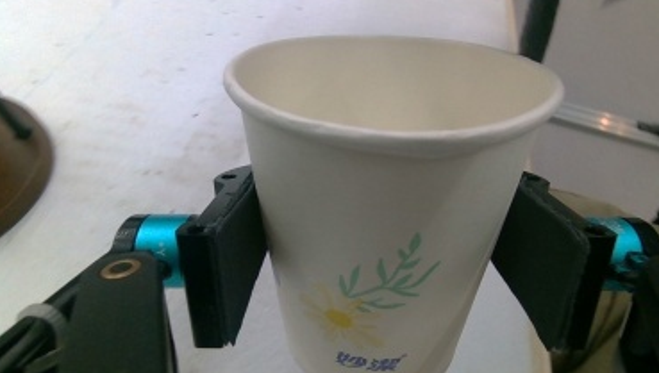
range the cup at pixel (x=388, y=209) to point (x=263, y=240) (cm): 4.1
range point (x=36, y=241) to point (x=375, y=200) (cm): 19.5
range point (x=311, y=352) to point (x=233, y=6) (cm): 29.2
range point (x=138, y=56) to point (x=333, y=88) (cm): 21.9
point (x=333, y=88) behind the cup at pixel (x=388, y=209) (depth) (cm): 4.2
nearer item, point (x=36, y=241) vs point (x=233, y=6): point (x=36, y=241)
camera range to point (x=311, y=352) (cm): 9.3
